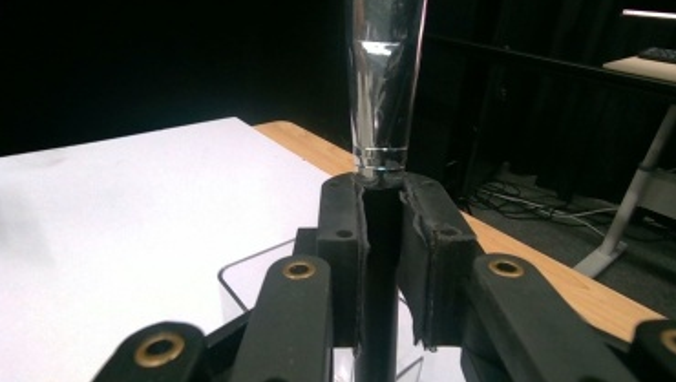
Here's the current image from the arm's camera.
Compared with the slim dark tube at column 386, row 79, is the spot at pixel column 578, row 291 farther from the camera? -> yes
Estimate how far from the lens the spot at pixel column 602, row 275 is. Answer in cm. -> 143.5cm
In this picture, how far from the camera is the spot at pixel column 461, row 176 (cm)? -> 165.7cm
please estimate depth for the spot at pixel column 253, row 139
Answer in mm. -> 592mm
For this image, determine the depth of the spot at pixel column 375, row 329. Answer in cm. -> 9.5cm
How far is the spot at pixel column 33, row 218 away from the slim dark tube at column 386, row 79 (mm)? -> 429mm
